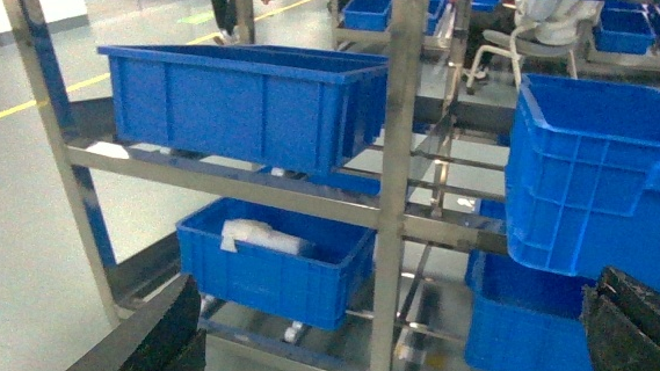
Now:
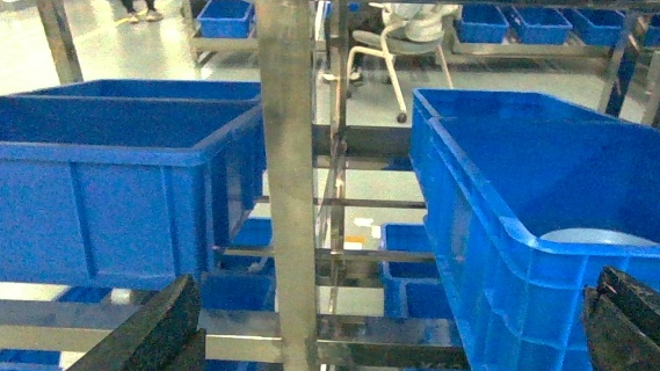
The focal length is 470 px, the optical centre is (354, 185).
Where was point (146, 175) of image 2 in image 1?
[308, 88]
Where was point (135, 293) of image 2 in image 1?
[286, 172]
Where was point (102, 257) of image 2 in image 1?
[271, 143]
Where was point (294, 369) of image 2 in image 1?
[385, 235]
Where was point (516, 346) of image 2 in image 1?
[533, 203]
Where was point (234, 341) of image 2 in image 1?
[348, 207]
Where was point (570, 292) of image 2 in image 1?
[569, 162]
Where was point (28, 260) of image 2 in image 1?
[225, 140]
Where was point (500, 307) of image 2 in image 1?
[529, 183]
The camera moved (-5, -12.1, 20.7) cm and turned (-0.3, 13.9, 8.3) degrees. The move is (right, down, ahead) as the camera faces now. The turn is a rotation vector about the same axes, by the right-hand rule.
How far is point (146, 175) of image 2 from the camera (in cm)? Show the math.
Match in image 1: (308, 88)
Lens distortion: small
With the camera's turn undone = (308, 88) rotated by (0.3, -13.9, -8.3) degrees = (173, 96)
Disparity in y = 96 − 175 = -79 px
Pixels from centre = 96 − 185 = -89 px
Depth = (focal length × move down − pixels from centre × move ahead) / disparity = (470 × (-12.1) − (-89) × 20.7) / (-79) = (-5687 − (-1842.3)) / (-79) = -3844.7 / (-79) = 48.7 cm
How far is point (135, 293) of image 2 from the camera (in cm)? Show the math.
Match in image 1: (286, 172)
Lens distortion: small
With the camera's turn undone = (286, 172) rotated by (0.3, -13.9, -8.3) degrees = (162, 188)
Disparity in y = 188 − 293 = -105 px
Pixels from centre = 188 − 185 = 3 px
Depth = (focal length × move down − pixels from centre × move ahead) / disparity = (470 × (-12.1) − 3 × 20.7) / (-105) = (-5687 − 62.1) / (-105) = -5749.1 / (-105) = 54.8 cm
